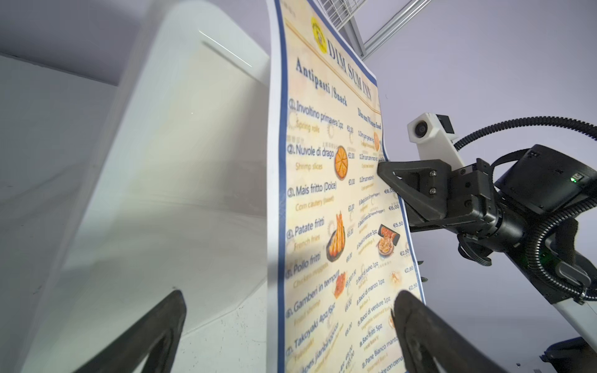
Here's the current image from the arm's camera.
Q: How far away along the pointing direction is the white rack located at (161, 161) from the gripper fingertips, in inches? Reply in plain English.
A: Along the gripper's pointing direction, the white rack located at (161, 161) lies ahead of the fingertips by 0.6 inches.
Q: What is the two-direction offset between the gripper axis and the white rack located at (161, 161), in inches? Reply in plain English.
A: In the tool frame, pointing the fingers straight at the white rack located at (161, 161) calls for a shift of 2.1 inches to the left and 2.3 inches up.
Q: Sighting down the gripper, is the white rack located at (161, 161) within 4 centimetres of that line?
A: no
